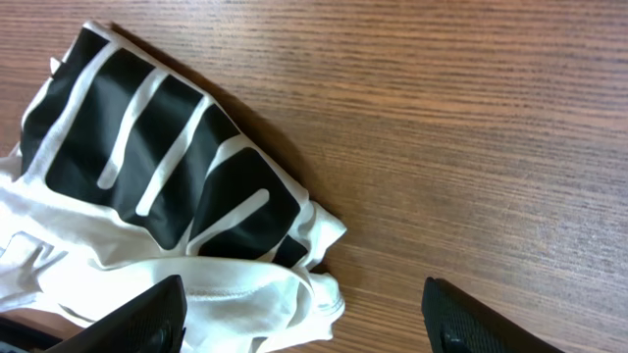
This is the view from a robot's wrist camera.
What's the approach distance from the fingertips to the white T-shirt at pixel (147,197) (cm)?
7.5
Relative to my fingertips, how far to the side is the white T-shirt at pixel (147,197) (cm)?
left by 8.6
